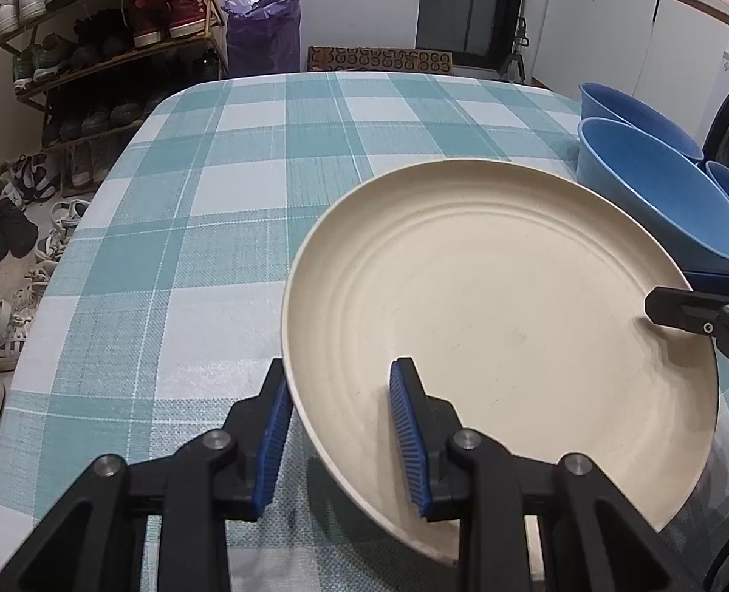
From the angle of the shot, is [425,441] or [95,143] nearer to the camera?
[425,441]

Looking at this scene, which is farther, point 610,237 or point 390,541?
point 610,237

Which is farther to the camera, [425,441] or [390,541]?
[390,541]

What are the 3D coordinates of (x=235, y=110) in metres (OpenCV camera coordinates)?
(-0.152, -0.218, 0.384)

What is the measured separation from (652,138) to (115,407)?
451 mm

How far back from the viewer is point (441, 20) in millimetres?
1517

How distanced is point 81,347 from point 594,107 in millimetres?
476

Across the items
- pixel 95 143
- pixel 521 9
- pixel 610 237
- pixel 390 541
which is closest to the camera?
pixel 390 541

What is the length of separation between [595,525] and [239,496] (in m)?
0.07

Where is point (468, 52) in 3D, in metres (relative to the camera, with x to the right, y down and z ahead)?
(0.593, -1.323, 1.679)

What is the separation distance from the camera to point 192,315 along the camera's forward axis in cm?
20.3

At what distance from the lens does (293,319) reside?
0.13 metres

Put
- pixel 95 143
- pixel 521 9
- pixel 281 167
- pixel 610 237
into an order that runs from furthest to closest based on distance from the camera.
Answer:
pixel 521 9, pixel 95 143, pixel 281 167, pixel 610 237

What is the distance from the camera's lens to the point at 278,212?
267 mm

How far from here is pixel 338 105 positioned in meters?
0.40

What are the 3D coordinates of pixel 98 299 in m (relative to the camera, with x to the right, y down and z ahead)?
(-0.176, 0.005, 0.203)

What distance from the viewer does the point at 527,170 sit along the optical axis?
0.19m

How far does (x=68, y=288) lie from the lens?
204 mm

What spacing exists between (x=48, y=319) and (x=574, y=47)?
212.3cm

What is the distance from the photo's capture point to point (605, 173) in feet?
0.60

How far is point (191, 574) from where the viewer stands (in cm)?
4.2

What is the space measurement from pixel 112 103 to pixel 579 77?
1982 millimetres

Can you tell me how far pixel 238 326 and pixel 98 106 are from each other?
43.11 inches
